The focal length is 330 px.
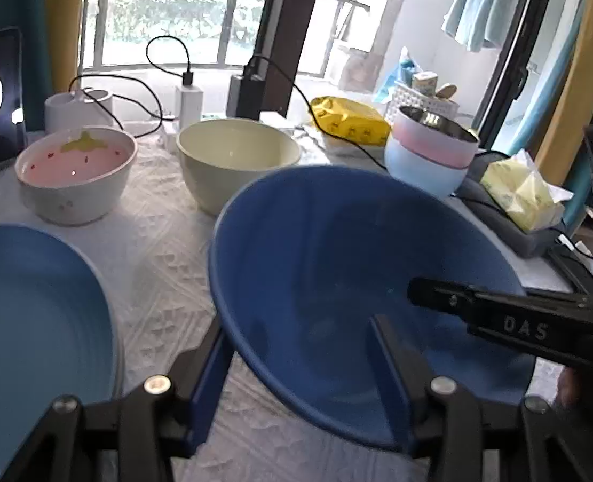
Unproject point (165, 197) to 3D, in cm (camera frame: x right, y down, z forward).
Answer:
(-13.2, -4.4, 31.1)

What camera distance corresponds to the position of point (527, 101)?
1.031m

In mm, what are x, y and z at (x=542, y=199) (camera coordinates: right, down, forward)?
(347, -59, 365)

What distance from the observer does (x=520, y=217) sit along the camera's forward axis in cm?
38.7

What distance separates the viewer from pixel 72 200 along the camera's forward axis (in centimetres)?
21.2

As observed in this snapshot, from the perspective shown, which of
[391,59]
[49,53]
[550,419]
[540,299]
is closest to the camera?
[550,419]

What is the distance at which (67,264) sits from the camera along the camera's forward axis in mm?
178

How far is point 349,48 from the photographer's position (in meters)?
1.956

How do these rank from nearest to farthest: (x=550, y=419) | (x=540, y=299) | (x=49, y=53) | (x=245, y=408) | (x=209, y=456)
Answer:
1. (x=550, y=419)
2. (x=540, y=299)
3. (x=209, y=456)
4. (x=245, y=408)
5. (x=49, y=53)

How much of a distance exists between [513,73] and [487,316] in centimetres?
113.4

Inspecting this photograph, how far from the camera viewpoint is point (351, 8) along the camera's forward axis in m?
1.900

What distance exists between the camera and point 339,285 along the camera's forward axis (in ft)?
0.651

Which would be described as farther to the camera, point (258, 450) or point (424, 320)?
point (424, 320)

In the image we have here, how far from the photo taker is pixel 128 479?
0.147 ft

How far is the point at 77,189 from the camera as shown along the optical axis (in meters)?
0.207

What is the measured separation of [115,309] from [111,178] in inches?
4.08

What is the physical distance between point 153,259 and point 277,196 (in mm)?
135

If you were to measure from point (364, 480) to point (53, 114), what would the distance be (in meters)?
0.457

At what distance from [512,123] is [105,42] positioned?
208.5cm

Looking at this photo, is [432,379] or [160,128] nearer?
[432,379]

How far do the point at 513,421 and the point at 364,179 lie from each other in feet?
0.525

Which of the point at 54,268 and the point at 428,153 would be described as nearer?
the point at 54,268

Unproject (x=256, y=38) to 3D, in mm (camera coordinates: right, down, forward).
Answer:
(-77, -388, 539)
